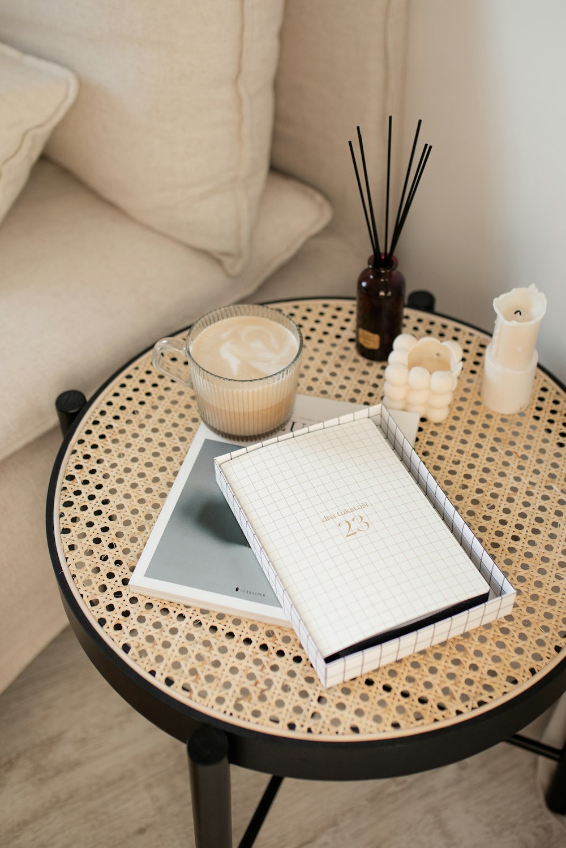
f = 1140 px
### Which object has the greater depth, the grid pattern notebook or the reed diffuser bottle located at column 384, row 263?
the reed diffuser bottle

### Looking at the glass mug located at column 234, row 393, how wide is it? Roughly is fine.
12 centimeters

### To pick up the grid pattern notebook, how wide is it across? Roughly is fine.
16 centimeters

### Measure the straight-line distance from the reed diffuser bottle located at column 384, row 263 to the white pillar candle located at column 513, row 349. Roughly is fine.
15 centimeters

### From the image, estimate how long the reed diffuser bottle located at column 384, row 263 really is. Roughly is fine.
24 centimeters

